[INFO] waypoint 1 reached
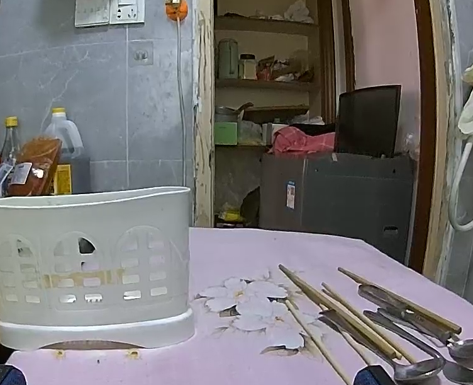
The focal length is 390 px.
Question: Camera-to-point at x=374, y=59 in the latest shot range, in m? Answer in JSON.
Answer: {"result_m": 1.751}

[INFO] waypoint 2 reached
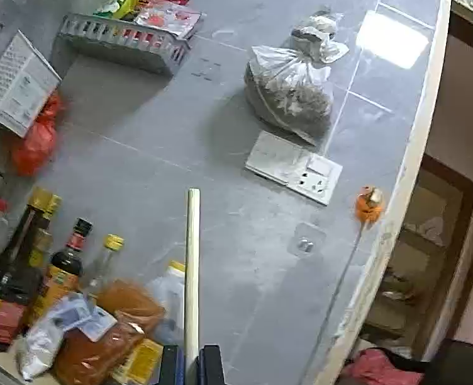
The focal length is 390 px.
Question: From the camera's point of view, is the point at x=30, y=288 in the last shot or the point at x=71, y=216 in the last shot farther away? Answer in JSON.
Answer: {"result": "point at x=71, y=216 in the last shot"}

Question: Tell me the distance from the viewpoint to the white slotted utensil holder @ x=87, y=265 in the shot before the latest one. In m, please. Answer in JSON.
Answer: {"result_m": 0.284}

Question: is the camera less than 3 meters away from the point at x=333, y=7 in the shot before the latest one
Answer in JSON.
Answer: {"result": true}

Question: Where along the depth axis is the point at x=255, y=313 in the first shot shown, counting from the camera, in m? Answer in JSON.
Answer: {"result_m": 0.373}

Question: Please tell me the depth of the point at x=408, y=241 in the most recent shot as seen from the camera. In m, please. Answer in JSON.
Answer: {"result_m": 2.010}

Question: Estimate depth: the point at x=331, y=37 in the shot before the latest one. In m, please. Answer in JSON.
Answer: {"result_m": 2.124}

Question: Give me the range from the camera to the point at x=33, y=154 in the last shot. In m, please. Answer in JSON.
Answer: {"result_m": 0.675}

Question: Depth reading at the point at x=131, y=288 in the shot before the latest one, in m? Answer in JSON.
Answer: {"result_m": 0.296}

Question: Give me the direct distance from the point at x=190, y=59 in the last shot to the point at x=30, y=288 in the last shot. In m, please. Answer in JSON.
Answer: {"result_m": 0.562}

